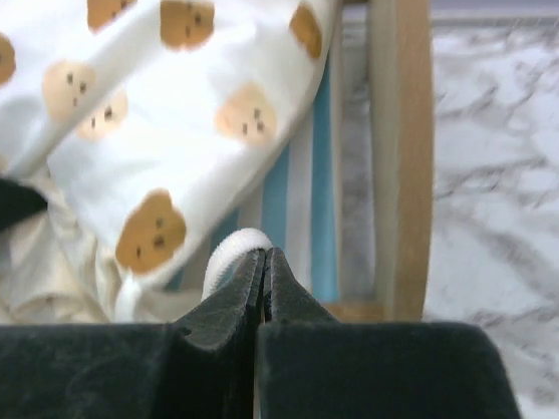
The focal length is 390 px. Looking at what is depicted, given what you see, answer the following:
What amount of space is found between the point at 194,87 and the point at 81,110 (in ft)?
0.233

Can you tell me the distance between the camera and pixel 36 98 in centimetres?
24.1

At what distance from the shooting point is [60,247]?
244 millimetres

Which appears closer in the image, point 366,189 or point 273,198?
point 273,198

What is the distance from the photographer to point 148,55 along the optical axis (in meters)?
0.232

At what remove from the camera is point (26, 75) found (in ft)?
0.807

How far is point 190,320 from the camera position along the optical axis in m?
0.081

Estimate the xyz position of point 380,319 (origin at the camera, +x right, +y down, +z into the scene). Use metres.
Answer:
(0.055, 0.059, 0.212)

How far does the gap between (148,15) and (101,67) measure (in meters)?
0.044

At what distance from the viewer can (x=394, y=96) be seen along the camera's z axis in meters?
0.150

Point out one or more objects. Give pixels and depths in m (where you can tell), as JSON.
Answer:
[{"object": "thin white tie cord", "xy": [234, 250]}, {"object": "rounded plywood headboard", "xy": [401, 143], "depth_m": 0.142}]

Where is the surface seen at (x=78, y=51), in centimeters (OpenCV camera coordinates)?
(-12.6, -9.9, 24.5)

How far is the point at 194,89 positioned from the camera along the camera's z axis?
8.60 inches

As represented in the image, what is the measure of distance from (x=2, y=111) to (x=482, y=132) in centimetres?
41.4

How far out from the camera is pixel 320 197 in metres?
0.287

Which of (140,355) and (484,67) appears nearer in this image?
(140,355)
